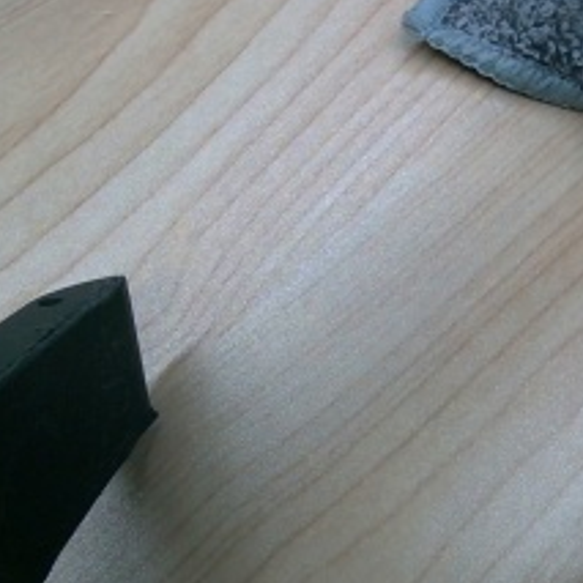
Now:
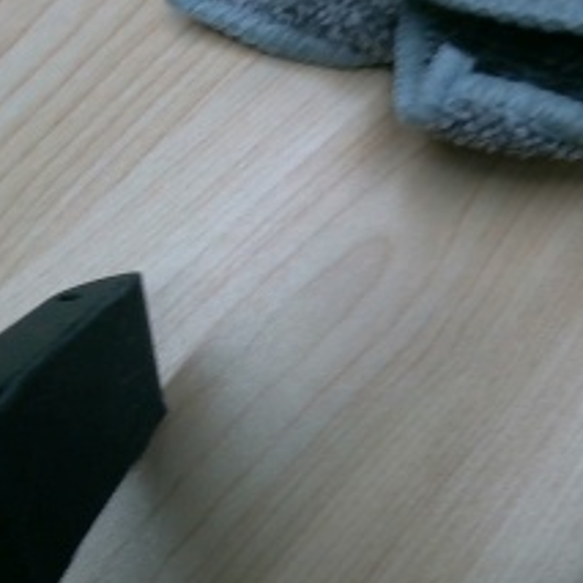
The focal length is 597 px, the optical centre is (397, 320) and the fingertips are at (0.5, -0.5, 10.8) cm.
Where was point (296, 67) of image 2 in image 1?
[533, 104]
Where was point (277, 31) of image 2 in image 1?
[520, 67]
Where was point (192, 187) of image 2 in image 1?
[433, 225]
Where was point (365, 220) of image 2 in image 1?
out of view
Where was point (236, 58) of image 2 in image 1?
[468, 90]
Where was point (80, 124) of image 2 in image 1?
[310, 149]
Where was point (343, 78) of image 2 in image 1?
[582, 120]
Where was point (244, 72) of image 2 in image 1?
[478, 105]
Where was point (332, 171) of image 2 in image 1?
[579, 220]
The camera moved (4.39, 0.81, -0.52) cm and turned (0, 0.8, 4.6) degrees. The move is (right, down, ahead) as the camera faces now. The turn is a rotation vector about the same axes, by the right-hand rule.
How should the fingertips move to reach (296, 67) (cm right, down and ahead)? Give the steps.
Match in image 1: (533, 104)
Lens distortion: small
With the camera's turn undone = (533, 104) rotated by (0, -0.8, -4.6) degrees = (507, 95)
Shift in x = 507 − 296 = 211 px
Pixels from centre = 507 − 397 = 110 px
Depth = (focal length × move right − pixels from centre × move ahead) ÷ shift = (597 × 4.39 − 110 × (-0.52)) ÷ 211 = (2620.83 − (-57.2)) ÷ 211 = 2678.03 ÷ 211 = 12.7 cm
Right of the camera = (x − centre x) × depth ÷ focal length = (296 − 397) × 12.7 ÷ 597 = -2.1 cm
Down from the camera = (y − centre y) × depth ÷ focal length = (67 − 320) × 12.7 ÷ 597 = -5.4 cm
From the fingertips = (right, down, depth) − fingertips = (-2.1, -5.4, 12.7) − (0.5, -0.5, 10.8) = (-2.6, -4.9, 1.9) cm
Between the fingers? no
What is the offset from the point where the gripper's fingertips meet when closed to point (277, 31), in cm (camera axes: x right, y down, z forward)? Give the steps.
Match in image 1: (520, 67)
Lens distortion: small
With the camera's turn undone = (520, 67) rotated by (0, -0.8, -4.6) degrees = (491, 59)
Shift in x = 491 − 277 = 214 px
Pixels from centre = 491 − 397 = 94 px
Depth = (focal length × move right − pixels from centre × move ahead) ÷ shift = (597 × 4.39 − 94 × (-0.52)) ÷ 214 = (2620.83 − (-48.88)) ÷ 214 = 2669.71 ÷ 214 = 12.5 cm
Right of the camera = (x − centre x) × depth ÷ focal length = (277 − 397) × 12.5 ÷ 597 = -2.5 cm
Down from the camera = (y − centre y) × depth ÷ focal length = (31 − 320) × 12.5 ÷ 597 = -6.1 cm
From the fingertips = (right, down, depth) − fingertips = (-2.5, -6.1, 12.5) − (0.5, -0.5, 10.8) = (-3.0, -5.6, 1.7) cm
Between the fingers? no
